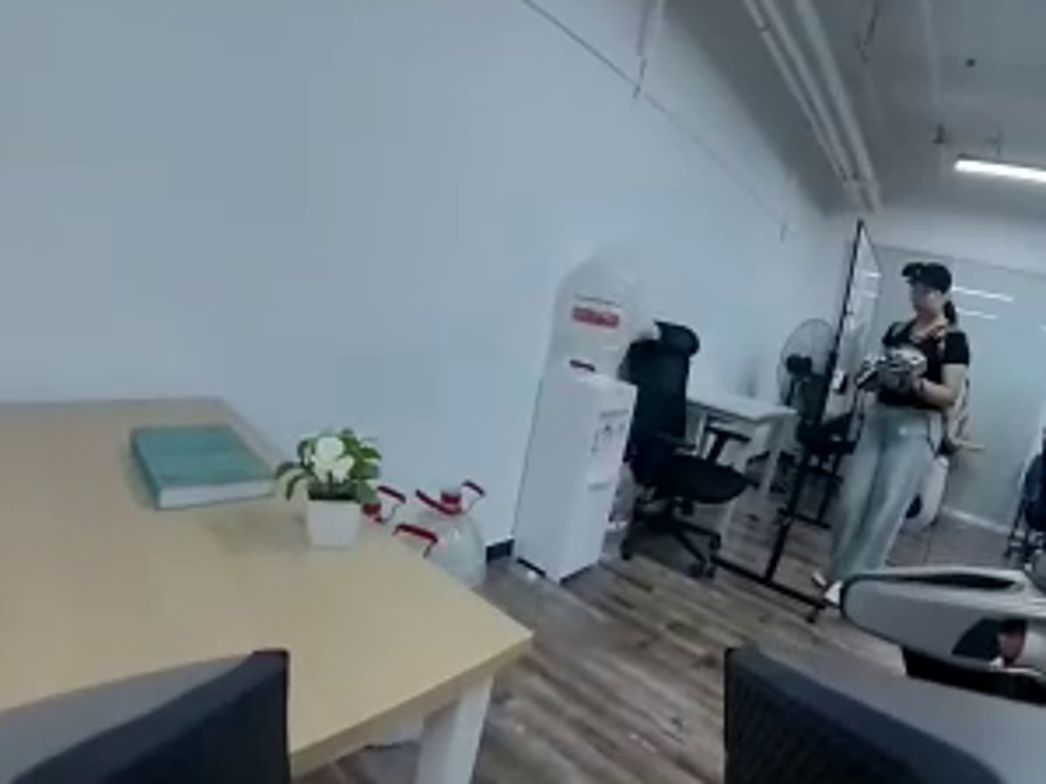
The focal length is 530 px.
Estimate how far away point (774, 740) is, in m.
0.07
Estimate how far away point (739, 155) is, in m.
2.96
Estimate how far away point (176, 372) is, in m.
1.12
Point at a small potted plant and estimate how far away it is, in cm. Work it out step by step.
Pixel: (337, 467)
Opposite edges: (308, 522), (352, 434)
Size in pixels = sqrt((352 - 308)**2 + (522 - 434)**2) = 98 px
True size ~ 11.7 cm
Distance from the camera = focal length * true size / size in pixels = 530 * 11.7 / 98 = 63.3 cm
